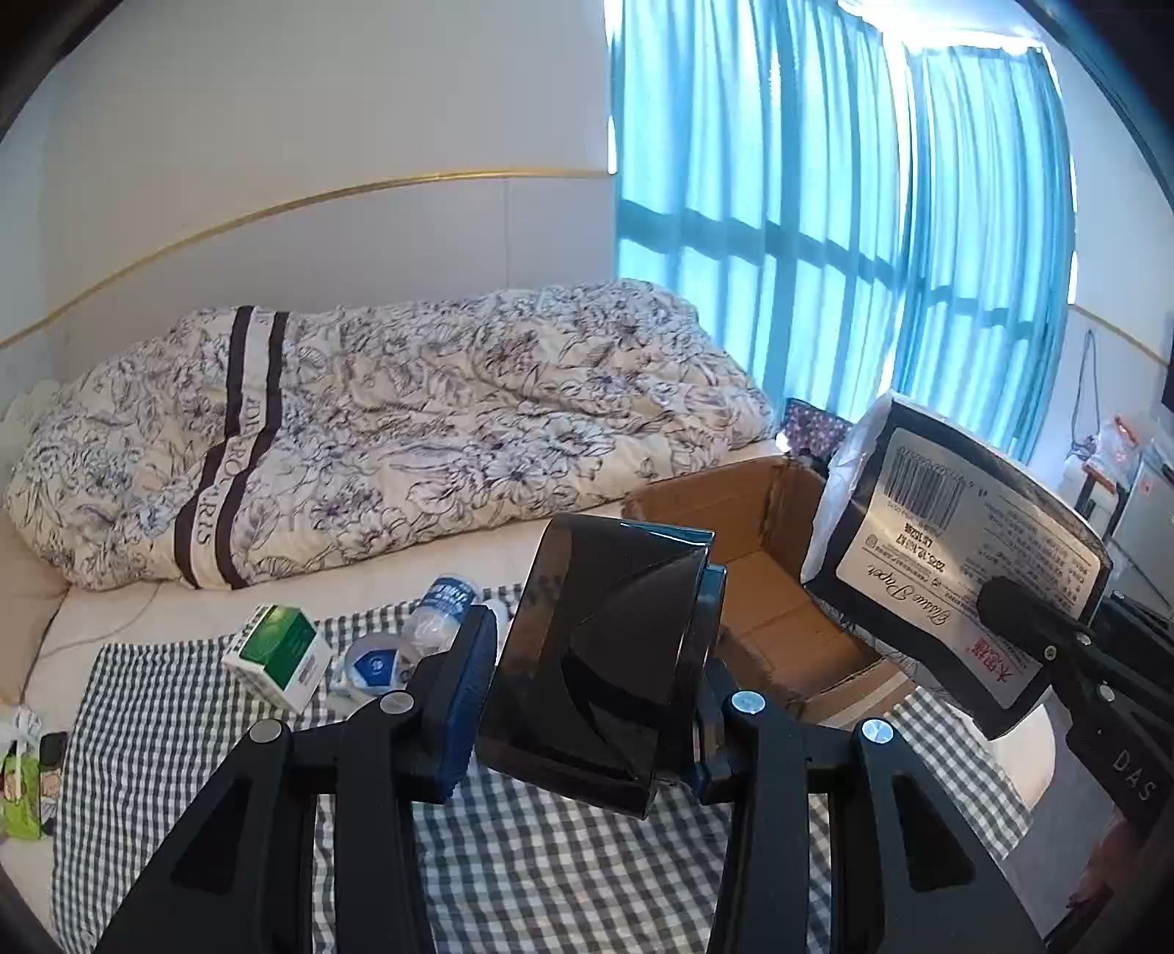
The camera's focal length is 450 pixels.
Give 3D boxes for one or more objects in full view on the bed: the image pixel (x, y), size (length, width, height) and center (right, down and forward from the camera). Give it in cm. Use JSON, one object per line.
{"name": "green and white box", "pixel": [280, 656], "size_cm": [9.2, 8.5, 7.7], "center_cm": [-31.5, 18.9, 35.6]}

